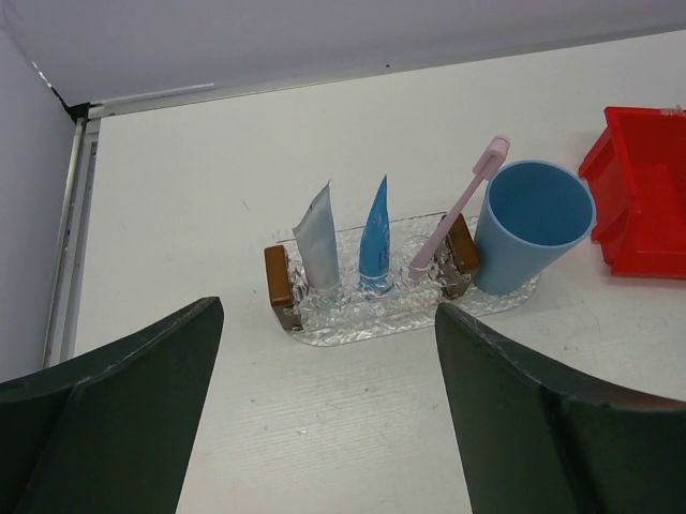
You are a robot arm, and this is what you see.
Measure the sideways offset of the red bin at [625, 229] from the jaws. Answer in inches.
right by 11.0 inches
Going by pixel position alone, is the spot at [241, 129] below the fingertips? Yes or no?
no
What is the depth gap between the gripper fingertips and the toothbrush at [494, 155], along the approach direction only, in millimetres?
165 millimetres
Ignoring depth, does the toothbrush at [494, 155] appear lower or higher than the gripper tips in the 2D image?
higher
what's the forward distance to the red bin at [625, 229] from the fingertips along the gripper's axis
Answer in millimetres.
203 millimetres
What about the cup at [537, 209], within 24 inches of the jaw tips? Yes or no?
yes
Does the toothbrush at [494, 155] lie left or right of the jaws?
right
